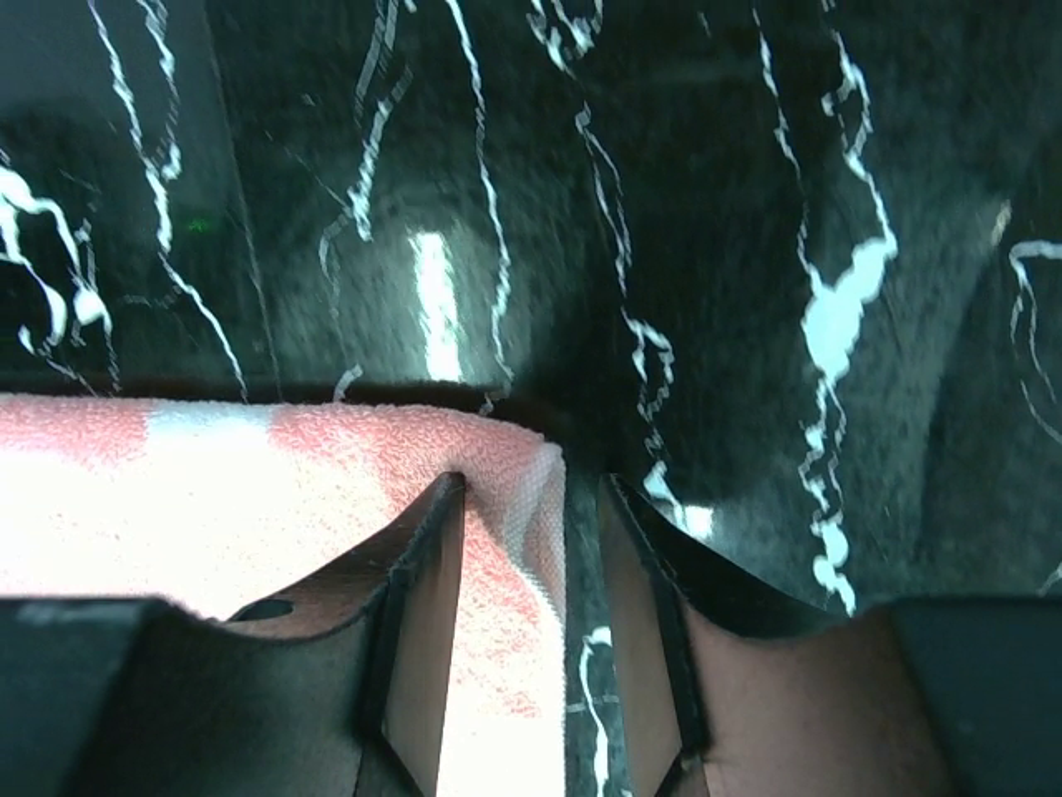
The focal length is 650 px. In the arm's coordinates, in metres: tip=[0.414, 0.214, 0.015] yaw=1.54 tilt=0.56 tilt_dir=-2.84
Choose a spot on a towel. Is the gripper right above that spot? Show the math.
Towel: pixel (196, 505)
Spot straight below the gripper: (529, 490)
Gap right in the picture ≈ -0.087 m
Gap up in the picture ≈ -0.011 m
Picture right, in the arm's axes = (cos(yaw), sin(yaw)) = (cos(1.54), sin(1.54)) = (0.031, 1.000)
Picture up, in the arm's axes = (-sin(yaw), cos(yaw)) = (-1.000, 0.031)
Move = gap right * picture right + gap up * picture up = -0.087 * (0.031, 1.000) + (-0.011) * (-1.000, 0.031) = (0.008, -0.087) m
New position = tip + move = (0.414, 0.214) + (0.008, -0.087) = (0.422, 0.127) m
Distance to move = sqrt(0.008^2 + (-0.087)^2) = 0.087 m
Lined up (within 0.02 m)? 0.087 >= 0.02, so no
